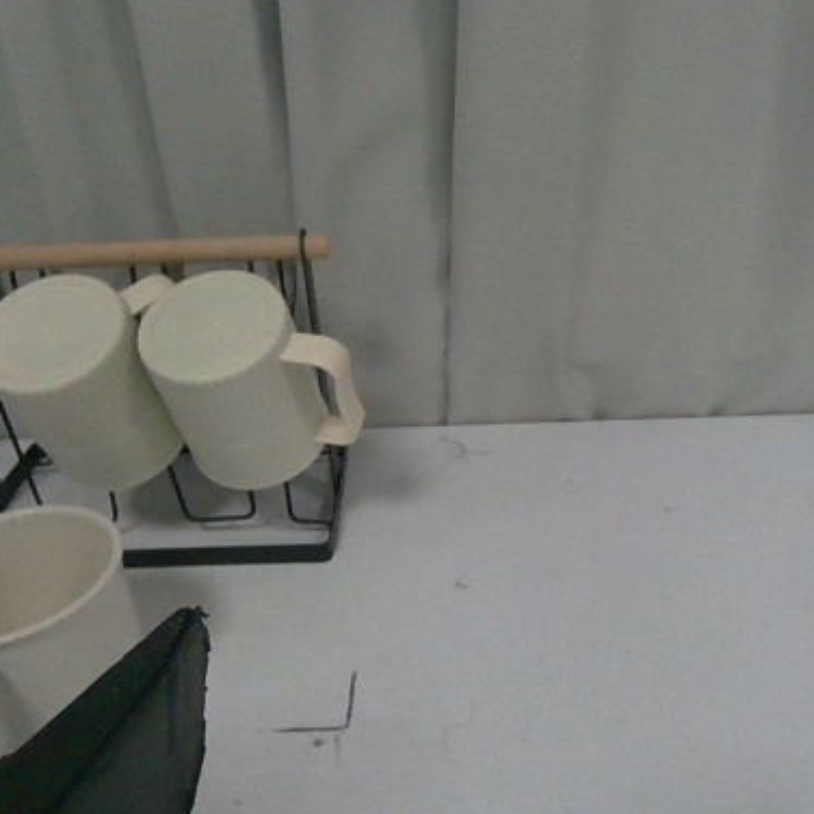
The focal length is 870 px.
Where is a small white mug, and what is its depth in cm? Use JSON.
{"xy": [55, 353], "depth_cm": 41.0}
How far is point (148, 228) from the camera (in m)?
0.532
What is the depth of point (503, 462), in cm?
59.6
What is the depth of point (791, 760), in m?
0.385
